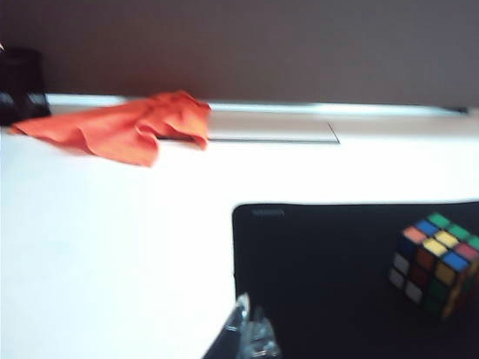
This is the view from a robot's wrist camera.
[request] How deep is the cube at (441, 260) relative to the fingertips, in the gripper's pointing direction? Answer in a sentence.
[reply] Projected onto the approach axis, the distance from the fingertips to the cube at (441, 260) comes to 7.1 in.
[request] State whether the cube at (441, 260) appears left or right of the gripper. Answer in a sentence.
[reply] To center on the cube at (441, 260), the arm must translate right.
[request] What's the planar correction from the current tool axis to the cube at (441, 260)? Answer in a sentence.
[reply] Aligning the claw with the cube at (441, 260) in the gripper frame takes 5.2 in right and 5.7 in down.
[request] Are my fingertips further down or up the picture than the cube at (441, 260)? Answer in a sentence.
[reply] In the picture, the fingertips appear further down.
